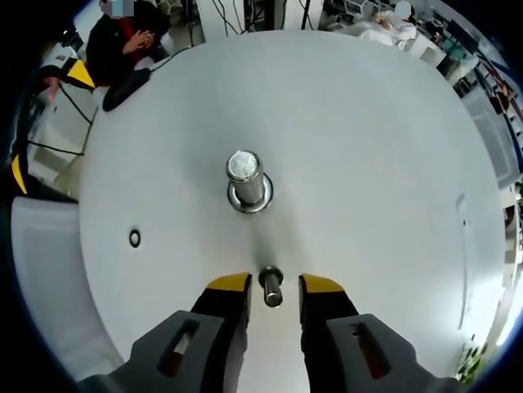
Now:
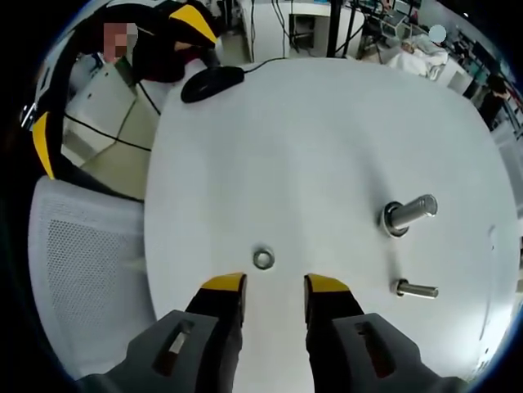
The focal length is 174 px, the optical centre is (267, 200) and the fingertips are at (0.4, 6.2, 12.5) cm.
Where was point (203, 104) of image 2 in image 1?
[120, 108]
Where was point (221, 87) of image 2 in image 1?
[132, 90]
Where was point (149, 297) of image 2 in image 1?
[90, 292]
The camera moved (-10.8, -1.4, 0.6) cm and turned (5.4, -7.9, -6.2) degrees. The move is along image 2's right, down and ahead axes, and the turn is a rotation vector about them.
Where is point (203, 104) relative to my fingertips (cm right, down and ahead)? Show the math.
Same point in image 1: (120, 108)
Lens distortion: too large to triangulate
Estimated depth ≈ 22.2 cm
Right of the camera ≈ -9.7 cm
Down from the camera ≈ -14.5 cm
From the fingertips = (right, down, depth) − fingertips = (-9.7, -14.5, 22.2) − (0.4, 6.2, 12.5) = (-10.1, -20.7, 9.7) cm
Would closing now pinch that exact spot? no
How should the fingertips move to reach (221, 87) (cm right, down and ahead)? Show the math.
Same point in image 1: (132, 90)
Lens distortion: too large to triangulate
Estimated depth ≈ 21.8 cm
Right of the camera ≈ -6.9 cm
Down from the camera ≈ -17.1 cm
From the fingertips = (right, down, depth) − fingertips = (-6.9, -17.1, 21.8) − (0.4, 6.2, 12.5) = (-7.3, -23.3, 9.3) cm
Would closing now pinch that exact spot? no
